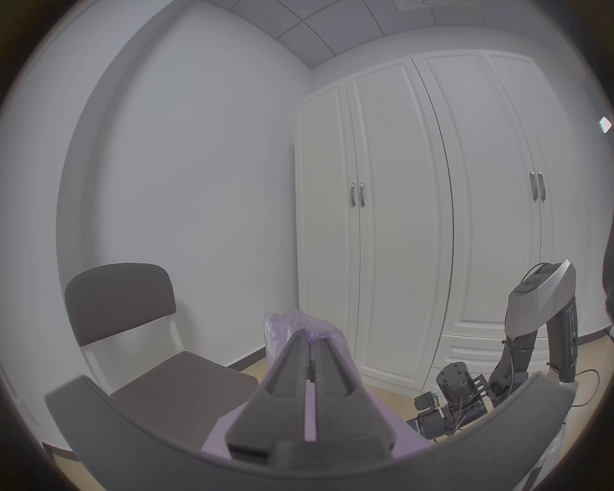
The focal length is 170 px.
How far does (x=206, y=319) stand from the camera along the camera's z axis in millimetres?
757

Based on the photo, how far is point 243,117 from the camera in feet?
2.911

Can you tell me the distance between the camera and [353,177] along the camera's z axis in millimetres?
750

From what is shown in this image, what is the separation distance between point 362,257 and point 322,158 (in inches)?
22.54

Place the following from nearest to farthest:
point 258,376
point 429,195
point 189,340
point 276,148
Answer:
point 429,195, point 189,340, point 258,376, point 276,148

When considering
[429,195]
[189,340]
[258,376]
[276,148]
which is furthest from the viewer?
[276,148]

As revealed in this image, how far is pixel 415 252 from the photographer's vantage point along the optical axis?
23.89 inches

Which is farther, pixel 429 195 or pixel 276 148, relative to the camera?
pixel 276 148

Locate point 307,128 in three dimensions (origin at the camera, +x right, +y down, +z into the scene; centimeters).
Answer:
(1.0, -73.0, 89.0)

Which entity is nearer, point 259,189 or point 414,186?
point 414,186

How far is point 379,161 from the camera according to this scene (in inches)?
26.21

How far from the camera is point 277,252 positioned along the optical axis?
3.837 ft

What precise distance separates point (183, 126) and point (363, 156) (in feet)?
3.045

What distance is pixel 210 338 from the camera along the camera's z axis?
0.764 m

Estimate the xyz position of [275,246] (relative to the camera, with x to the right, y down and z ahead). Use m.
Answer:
(-0.216, 0.004, 1.149)

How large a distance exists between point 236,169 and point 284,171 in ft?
1.362

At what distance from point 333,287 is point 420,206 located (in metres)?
0.574

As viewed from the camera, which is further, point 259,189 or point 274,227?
point 274,227

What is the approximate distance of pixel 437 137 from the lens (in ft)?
1.622

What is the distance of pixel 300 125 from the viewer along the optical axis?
0.923m

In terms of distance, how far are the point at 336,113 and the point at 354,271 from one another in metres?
0.872

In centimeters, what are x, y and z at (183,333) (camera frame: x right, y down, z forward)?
(-61.5, 43.9, 65.3)

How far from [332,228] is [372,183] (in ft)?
0.973
